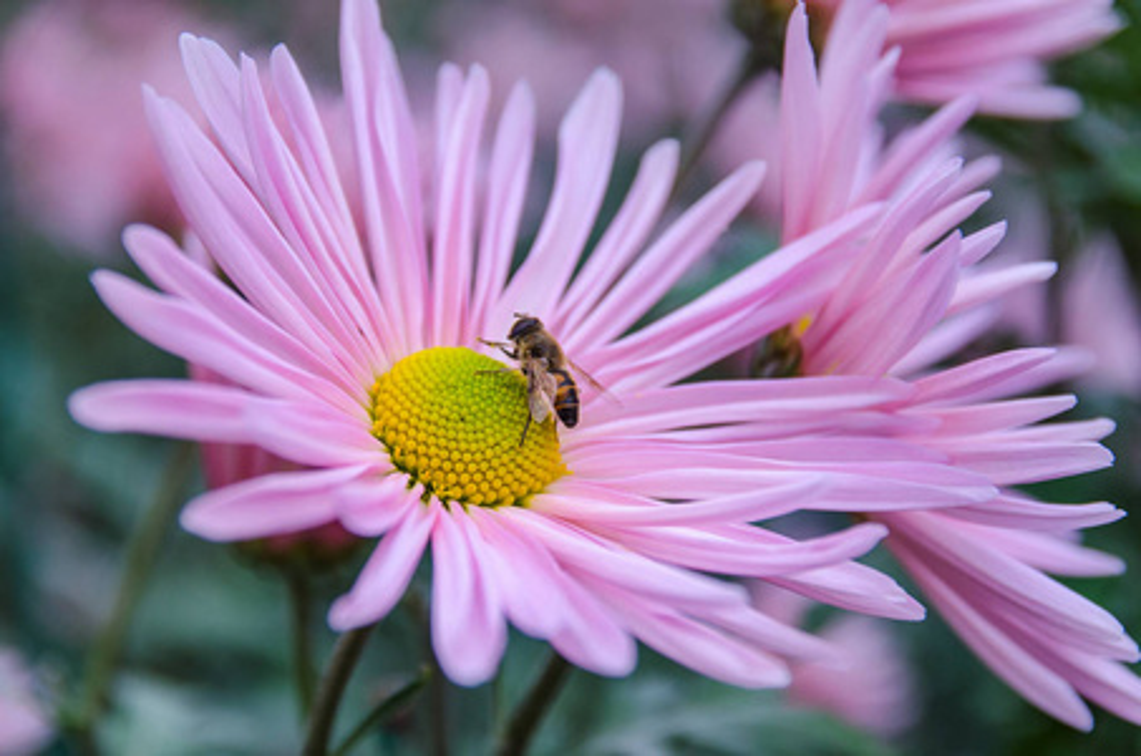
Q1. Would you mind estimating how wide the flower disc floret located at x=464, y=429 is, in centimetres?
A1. roughly 2.0 cm

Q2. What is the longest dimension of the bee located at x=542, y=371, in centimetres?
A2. It's 1.3 cm long.

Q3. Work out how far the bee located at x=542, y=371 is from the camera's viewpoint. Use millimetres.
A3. Maybe 196 mm.

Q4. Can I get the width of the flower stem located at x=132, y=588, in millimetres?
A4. Best guess: 3 mm.

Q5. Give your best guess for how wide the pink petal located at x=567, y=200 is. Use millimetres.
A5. Just about 5 mm.

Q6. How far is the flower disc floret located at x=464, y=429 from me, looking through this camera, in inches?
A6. Its depth is about 7.5 in.

